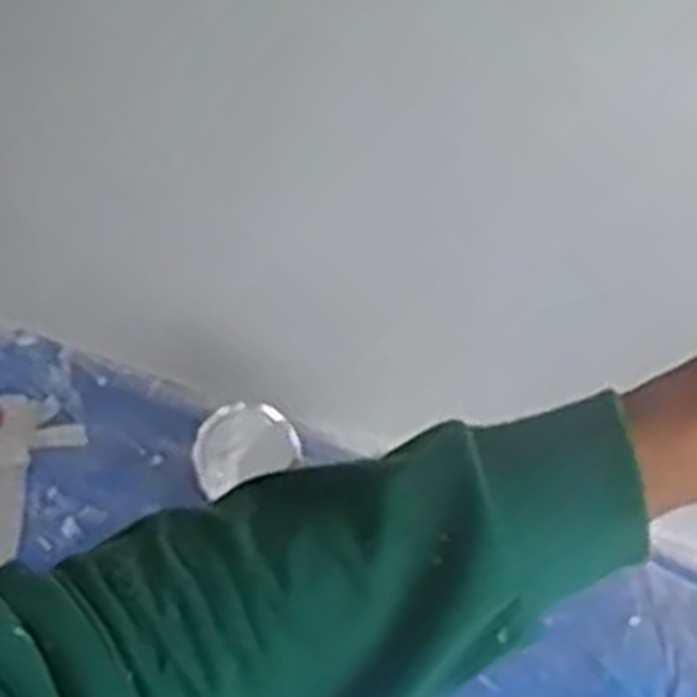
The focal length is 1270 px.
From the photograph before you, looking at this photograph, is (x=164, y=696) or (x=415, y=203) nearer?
(x=164, y=696)

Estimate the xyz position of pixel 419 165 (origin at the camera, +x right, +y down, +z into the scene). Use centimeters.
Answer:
(9.4, -24.6, 173.6)

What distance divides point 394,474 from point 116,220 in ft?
4.951

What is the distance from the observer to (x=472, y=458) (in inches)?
15.88

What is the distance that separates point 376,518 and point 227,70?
4.897ft

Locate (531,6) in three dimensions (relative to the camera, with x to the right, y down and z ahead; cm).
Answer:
(22.4, -42.4, 161.2)

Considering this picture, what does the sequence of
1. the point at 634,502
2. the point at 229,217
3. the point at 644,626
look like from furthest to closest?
the point at 229,217, the point at 644,626, the point at 634,502

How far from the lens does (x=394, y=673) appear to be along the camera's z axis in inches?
16.79

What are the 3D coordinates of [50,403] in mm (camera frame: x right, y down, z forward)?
(-413, 76, 1737)

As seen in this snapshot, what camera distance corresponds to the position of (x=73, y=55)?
1.782 m

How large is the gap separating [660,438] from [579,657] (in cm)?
129.3

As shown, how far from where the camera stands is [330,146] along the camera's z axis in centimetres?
178.1

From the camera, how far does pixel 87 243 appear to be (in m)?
1.874

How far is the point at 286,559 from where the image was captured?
412 millimetres

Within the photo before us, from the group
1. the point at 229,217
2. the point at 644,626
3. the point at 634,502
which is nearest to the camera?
the point at 634,502

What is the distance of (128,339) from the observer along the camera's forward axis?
1871mm

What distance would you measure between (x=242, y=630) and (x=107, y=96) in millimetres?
1491

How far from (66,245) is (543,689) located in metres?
0.913

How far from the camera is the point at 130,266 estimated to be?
1.871 meters

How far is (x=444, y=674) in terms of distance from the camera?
423 millimetres

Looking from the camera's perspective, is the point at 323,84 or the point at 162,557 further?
the point at 323,84

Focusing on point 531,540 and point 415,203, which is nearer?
point 531,540
